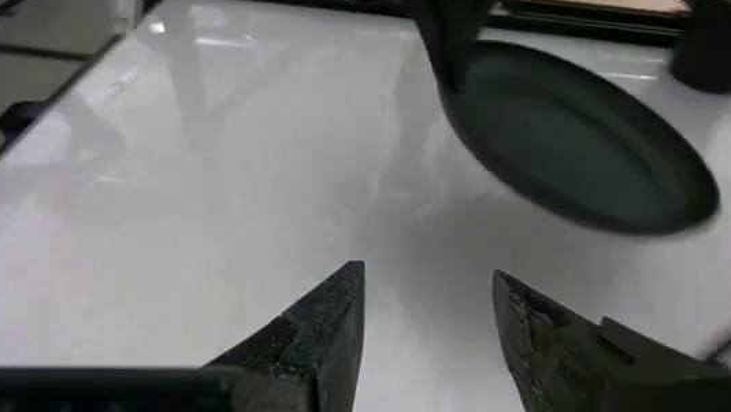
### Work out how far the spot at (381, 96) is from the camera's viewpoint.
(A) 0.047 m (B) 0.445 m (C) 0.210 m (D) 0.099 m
(B) 0.445 m

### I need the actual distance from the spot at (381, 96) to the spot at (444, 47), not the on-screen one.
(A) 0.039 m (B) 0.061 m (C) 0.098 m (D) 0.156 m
(D) 0.156 m

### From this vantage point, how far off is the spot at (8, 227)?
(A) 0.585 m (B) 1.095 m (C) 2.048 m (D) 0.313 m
(D) 0.313 m

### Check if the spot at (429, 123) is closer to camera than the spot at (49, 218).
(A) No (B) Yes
(A) No

